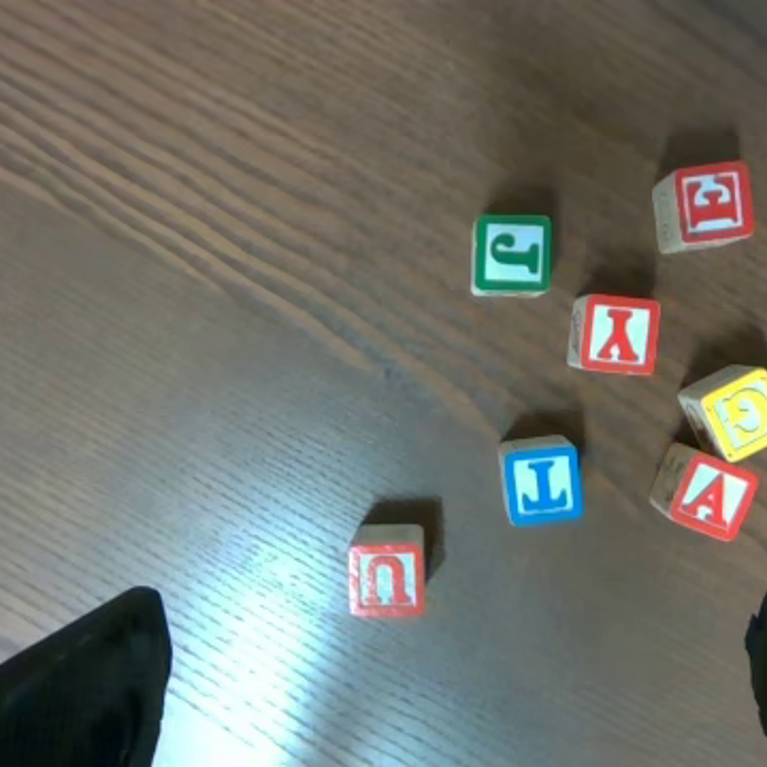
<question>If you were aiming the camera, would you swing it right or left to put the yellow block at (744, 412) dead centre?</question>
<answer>right</answer>
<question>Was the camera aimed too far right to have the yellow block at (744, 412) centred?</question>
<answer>no</answer>
